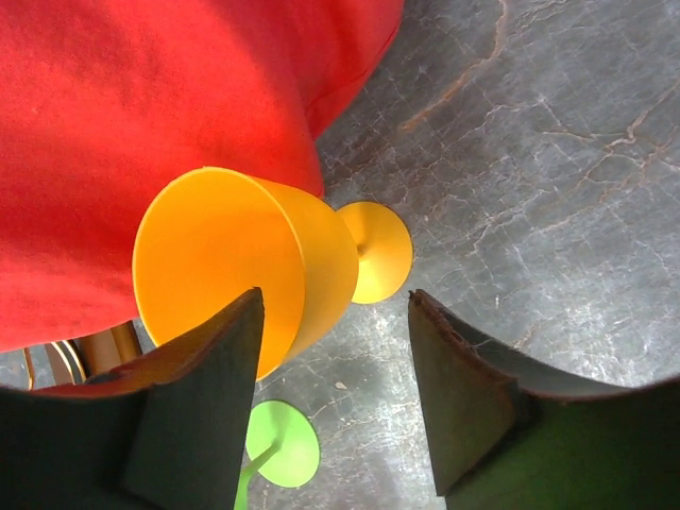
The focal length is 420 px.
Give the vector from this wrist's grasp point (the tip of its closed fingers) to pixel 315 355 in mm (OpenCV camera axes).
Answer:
(-18, 62, 181)

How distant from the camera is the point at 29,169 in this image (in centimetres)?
15.6

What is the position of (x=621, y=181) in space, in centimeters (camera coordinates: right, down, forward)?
(16.2, -4.3, 23.6)

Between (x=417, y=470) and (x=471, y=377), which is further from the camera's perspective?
(x=417, y=470)

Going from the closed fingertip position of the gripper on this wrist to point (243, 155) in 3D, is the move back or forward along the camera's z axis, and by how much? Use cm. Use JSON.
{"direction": "forward", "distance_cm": 5.8}

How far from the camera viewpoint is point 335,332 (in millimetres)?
321

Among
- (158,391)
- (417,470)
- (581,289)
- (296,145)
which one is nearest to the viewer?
(158,391)

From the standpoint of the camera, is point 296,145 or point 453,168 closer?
point 296,145

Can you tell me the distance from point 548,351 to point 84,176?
270 mm

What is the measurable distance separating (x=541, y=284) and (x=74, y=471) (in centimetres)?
26.2

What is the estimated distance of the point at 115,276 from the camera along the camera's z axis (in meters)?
0.19

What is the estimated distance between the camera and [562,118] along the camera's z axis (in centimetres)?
24.6

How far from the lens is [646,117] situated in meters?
0.23

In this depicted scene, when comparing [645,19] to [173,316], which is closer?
[173,316]

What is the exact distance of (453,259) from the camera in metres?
0.28

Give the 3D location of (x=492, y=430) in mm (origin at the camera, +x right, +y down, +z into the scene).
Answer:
(26, 30, 70)

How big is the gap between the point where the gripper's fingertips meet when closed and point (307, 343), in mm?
27

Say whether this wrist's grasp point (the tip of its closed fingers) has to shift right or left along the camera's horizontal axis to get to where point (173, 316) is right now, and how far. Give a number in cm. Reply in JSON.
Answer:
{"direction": "left", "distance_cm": 7.0}

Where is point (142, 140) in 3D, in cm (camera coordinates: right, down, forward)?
(-8.2, -4.8, 17.1)

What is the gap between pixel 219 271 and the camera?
198 mm

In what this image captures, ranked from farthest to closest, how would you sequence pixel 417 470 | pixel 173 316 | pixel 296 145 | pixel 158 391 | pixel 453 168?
pixel 417 470 > pixel 453 168 > pixel 296 145 > pixel 173 316 > pixel 158 391

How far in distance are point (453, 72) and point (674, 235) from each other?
161 mm

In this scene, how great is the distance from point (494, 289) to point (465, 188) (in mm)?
69

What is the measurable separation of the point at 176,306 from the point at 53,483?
14.2cm

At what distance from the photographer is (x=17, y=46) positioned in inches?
4.71

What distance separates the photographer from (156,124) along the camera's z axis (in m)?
0.17

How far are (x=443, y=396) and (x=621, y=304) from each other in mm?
197
